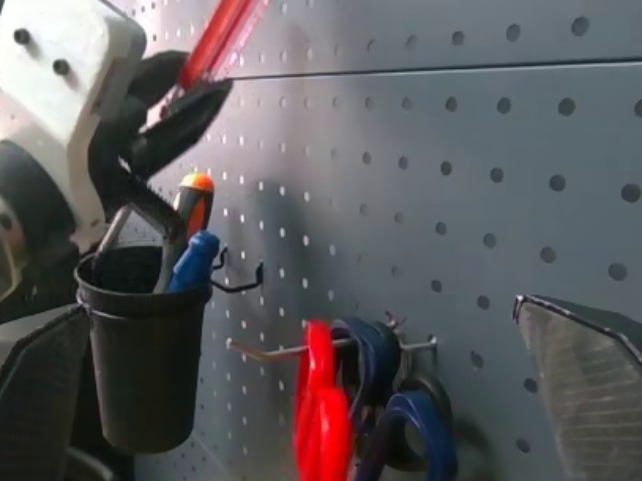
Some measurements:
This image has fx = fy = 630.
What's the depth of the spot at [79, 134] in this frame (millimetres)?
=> 211
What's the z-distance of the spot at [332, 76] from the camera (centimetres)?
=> 31.0
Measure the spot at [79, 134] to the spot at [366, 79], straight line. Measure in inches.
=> 5.3
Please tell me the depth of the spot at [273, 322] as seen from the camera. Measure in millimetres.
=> 392
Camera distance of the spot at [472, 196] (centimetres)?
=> 24.4
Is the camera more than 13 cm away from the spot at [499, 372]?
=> Yep.
